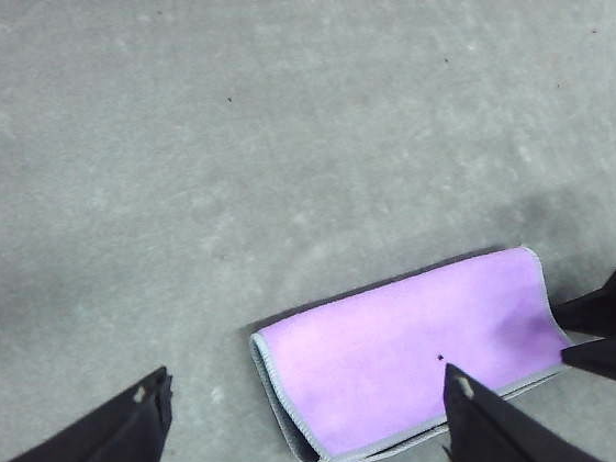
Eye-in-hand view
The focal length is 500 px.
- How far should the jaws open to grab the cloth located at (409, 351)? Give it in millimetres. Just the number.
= 107
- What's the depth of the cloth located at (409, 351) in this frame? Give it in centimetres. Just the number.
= 36.7
